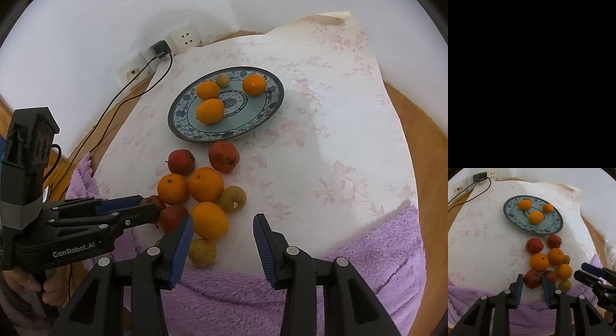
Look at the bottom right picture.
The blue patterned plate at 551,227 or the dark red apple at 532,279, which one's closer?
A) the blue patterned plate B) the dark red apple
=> B
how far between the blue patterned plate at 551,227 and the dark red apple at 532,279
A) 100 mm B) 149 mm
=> B
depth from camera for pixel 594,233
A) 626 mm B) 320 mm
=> B
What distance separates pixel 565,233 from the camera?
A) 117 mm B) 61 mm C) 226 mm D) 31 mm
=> C
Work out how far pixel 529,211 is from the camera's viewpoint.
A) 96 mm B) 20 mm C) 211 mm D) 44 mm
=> C
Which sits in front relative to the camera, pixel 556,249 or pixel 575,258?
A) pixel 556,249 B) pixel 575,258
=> A
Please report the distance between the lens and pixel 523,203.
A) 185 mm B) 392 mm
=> A
